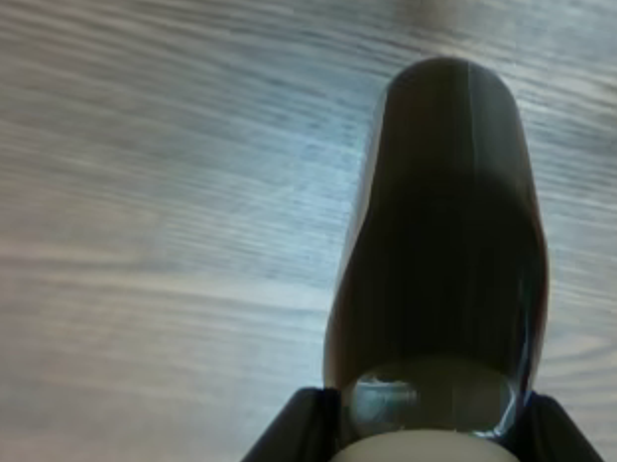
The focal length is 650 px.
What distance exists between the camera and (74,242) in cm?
25.1

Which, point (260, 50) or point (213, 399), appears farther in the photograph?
point (213, 399)

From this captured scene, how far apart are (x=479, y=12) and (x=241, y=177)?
0.10 m

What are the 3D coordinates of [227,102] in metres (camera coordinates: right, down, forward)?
(-0.024, -0.040, 0.206)

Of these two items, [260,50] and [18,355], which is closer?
[260,50]

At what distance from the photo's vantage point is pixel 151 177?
8.97 inches

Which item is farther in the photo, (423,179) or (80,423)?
(80,423)

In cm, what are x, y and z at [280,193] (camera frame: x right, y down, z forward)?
(-0.9, -1.3, 22.5)

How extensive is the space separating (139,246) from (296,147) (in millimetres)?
74

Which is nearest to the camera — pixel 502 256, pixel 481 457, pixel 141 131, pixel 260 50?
pixel 481 457

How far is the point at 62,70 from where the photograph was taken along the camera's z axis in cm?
20.7

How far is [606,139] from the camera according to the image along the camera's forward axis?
0.20m

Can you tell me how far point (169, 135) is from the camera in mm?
216

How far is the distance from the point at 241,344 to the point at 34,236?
8.6cm

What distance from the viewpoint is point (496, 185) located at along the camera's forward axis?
101 mm

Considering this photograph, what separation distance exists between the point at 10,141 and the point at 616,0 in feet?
0.63

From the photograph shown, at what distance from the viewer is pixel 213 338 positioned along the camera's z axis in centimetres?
27.5

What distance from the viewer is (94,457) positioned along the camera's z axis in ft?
1.11

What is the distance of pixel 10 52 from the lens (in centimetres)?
20.5

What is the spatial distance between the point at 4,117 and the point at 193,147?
0.06 metres

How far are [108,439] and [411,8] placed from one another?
251mm

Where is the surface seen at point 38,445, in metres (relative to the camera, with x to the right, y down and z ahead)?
(-0.124, 0.100, 0.336)

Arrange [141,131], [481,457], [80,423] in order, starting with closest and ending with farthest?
[481,457], [141,131], [80,423]
